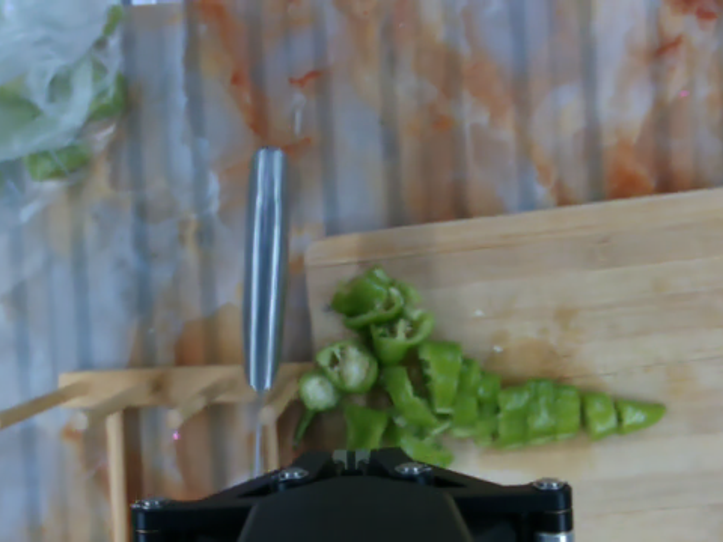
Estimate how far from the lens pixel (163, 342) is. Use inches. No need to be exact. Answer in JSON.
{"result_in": 17}
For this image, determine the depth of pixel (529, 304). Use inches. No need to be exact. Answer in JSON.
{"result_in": 16}
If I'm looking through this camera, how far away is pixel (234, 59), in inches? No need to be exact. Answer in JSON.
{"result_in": 17}
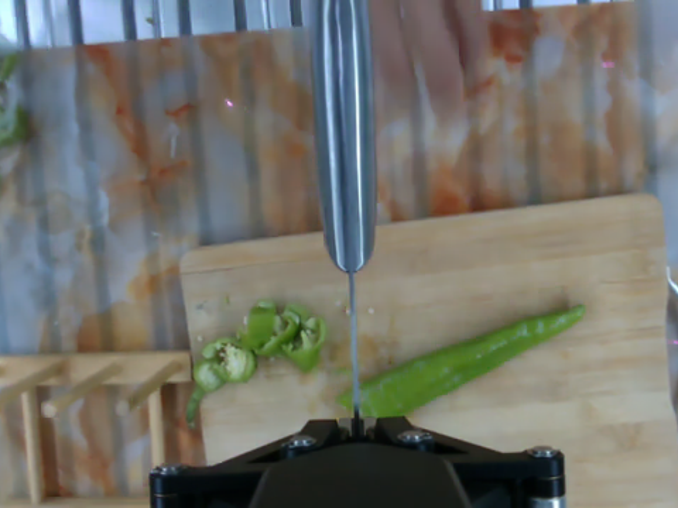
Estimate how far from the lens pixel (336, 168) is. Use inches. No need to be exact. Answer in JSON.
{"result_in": 6}
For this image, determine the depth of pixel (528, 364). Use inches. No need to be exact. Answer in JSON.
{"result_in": 17}
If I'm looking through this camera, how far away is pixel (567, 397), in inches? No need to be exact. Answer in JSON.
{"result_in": 17}
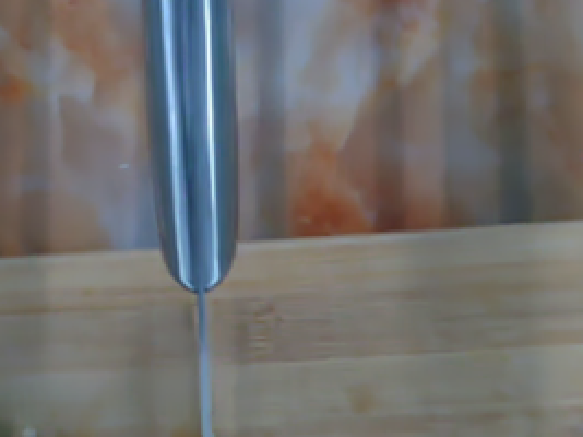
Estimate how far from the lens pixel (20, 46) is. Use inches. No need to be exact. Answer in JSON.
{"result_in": 14}
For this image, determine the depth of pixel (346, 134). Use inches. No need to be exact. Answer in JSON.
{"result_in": 13}
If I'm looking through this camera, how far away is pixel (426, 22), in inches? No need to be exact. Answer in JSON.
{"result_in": 14}
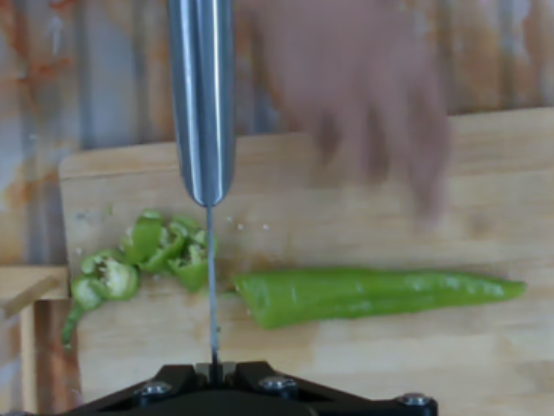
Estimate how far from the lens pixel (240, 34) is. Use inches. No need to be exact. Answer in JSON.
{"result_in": 18}
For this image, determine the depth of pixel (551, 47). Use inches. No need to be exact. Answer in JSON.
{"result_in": 18}
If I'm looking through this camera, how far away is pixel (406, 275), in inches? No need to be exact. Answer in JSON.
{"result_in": 17}
